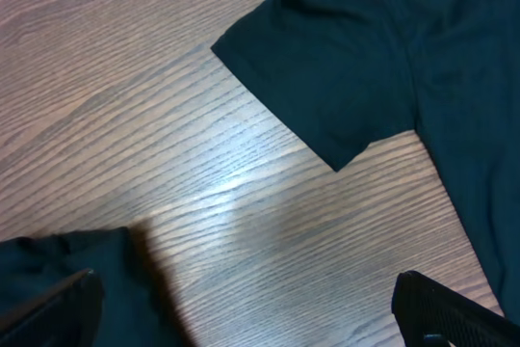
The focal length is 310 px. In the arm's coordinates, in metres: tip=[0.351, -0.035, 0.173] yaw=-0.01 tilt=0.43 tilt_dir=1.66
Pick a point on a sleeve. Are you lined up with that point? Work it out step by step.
Sleeve: at (311, 52)
Spot straight below the gripper: (258, 211)
Error right in the image ≈ 0.046 m
Error up in the image ≈ 0.139 m
Image right, in the arm's axes = (cos(yaw), sin(yaw)) = (cos(-0.01), sin(-0.01)) = (1.000, -0.010)
Image up, in the arm's axes = (-sin(yaw), cos(yaw)) = (0.010, 1.000)
Move = error right · image right + error up · image up = 0.046 · (1.000, -0.010) + 0.139 · (0.010, 1.000) = (0.047, 0.139) m
Target = tip + move = (0.351, -0.035) + (0.047, 0.139) = (0.398, 0.104) m
Length of the move = √(0.047² + 0.139²) = 0.147 m
Lined up (within 0.02 m)? 0.147 ≥ 0.02, so no
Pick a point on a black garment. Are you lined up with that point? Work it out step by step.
Black garment: at (367, 68)
Spot straight below the gripper: (258, 211)
Error right in the image ≈ 0.094 m
Error up in the image ≈ 0.125 m
Image right, in the arm's axes = (cos(yaw), sin(yaw)) = (cos(-0.01), sin(-0.01)) = (1.000, -0.010)
Image up, in the arm's axes = (-sin(yaw), cos(yaw)) = (0.010, 1.000)
Move = error right · image right + error up · image up = 0.094 · (1.000, -0.010) + 0.125 · (0.010, 1.000) = (0.095, 0.124) m
Target = tip + move = (0.351, -0.035) + (0.095, 0.124) = (0.446, 0.089) m
Length of the move = √(0.095² + 0.124²) = 0.156 m
Lined up (within 0.02 m)? 0.156 ≥ 0.02, so no
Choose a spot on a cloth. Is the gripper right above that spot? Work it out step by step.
Cloth: at (13, 270)
Spot straight below the gripper: (258, 211)
Error right in the image ≈ -0.211 m
Error up in the image ≈ -0.050 m
Image right, in the arm's axes = (cos(yaw), sin(yaw)) = (cos(-0.01), sin(-0.01)) = (1.000, -0.010)
Image up, in the arm's axes = (-sin(yaw), cos(yaw)) = (0.010, 1.000)
Move = error right · image right + error up · image up = -0.211 · (1.000, -0.010) + (-0.050) · (0.010, 1.000) = (-0.211, -0.048) m
Target = tip + move = (0.351, -0.035) + (-0.211, -0.048) = (0.140, -0.083) m
Length of the move = √((-0.211)² + (-0.048)²) = 0.216 m
Lined up (within 0.02 m)? 0.216 ≥ 0.02, so no
